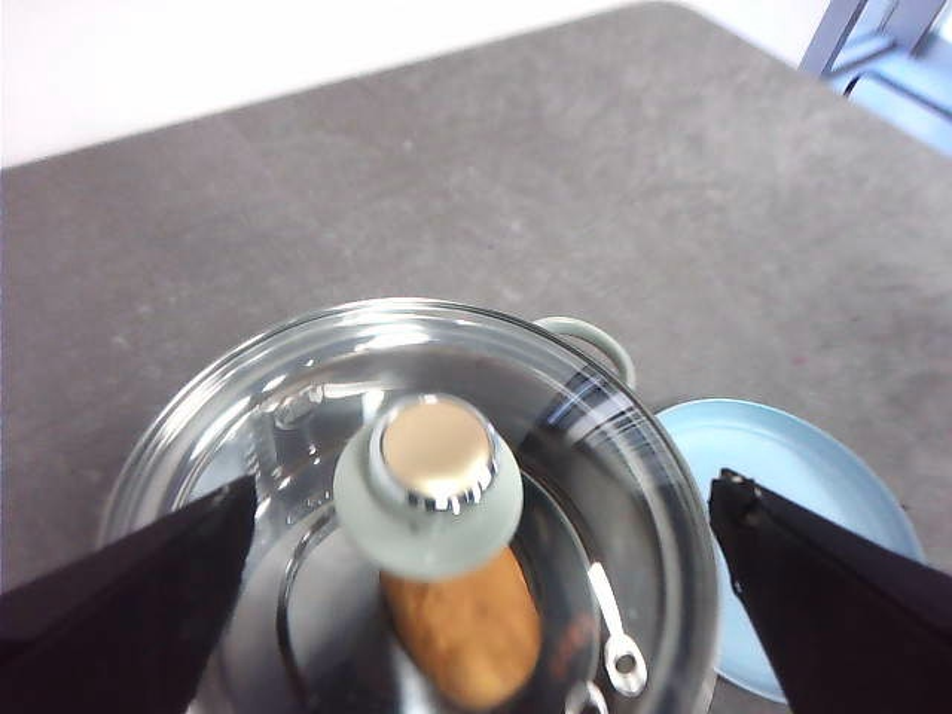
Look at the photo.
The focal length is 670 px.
Euclidean distance to the plate near <754, 439> from fingertips = 411 mm
the lid near <448, 424> left/right of gripper = Left
forward reach from the fingertips to the lid near <448, 424> = 109 mm
